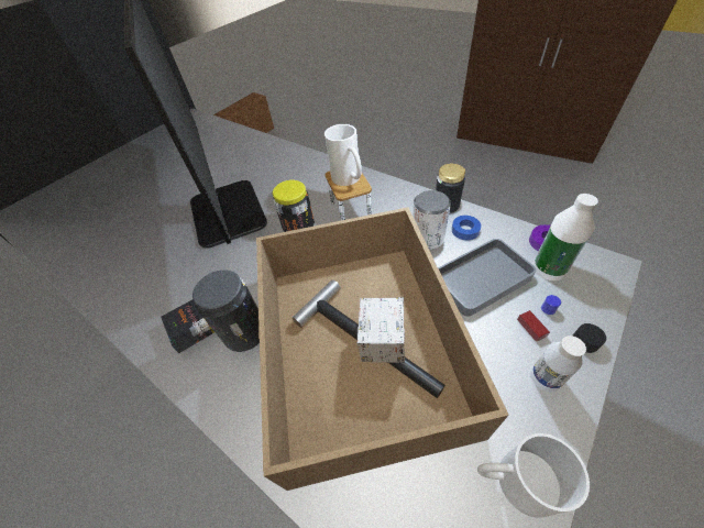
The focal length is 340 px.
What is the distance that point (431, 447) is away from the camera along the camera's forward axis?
0.465 meters

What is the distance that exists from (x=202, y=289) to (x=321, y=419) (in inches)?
11.01

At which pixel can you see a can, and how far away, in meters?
(431, 216), 0.680 meters

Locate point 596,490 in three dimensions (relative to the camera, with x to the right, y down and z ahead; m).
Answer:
(0.740, 0.684, 1.040)

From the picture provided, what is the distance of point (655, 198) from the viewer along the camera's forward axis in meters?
1.815

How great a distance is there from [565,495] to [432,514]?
0.170 m

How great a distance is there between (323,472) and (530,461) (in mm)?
290

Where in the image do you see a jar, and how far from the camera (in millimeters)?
[228,309], 540 millimeters

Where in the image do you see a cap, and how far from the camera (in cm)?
[591, 337], 56.9 cm

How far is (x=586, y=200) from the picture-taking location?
22.10 inches

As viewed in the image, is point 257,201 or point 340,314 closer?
point 340,314

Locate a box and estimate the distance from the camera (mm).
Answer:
[185, 327], 648 mm

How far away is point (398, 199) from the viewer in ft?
2.874

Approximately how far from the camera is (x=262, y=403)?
1.481 feet

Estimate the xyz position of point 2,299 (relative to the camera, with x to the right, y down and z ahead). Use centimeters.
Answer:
(-177.3, 18.1, 174.6)

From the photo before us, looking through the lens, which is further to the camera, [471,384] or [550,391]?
[550,391]

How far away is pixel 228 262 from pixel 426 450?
560mm

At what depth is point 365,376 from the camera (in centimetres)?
58.2

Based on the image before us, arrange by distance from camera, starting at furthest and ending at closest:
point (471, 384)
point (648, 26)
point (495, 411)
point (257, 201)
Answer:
point (648, 26) → point (257, 201) → point (471, 384) → point (495, 411)

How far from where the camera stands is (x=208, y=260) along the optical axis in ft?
2.608

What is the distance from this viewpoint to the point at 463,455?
49.8 centimetres
